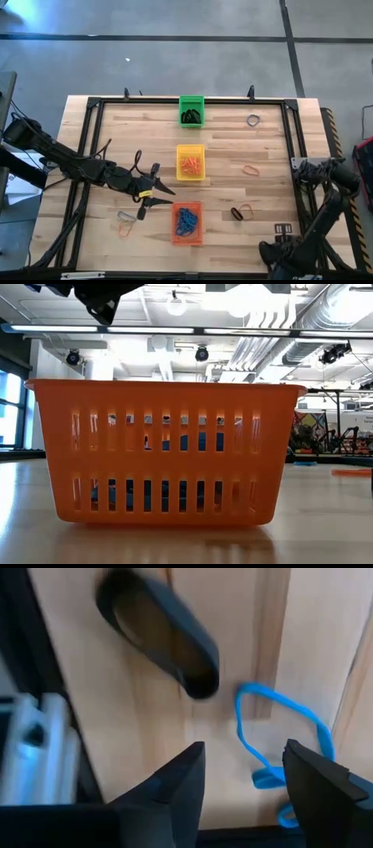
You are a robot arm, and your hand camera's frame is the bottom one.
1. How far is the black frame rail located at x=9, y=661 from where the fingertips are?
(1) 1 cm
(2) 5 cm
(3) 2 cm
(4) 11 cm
4
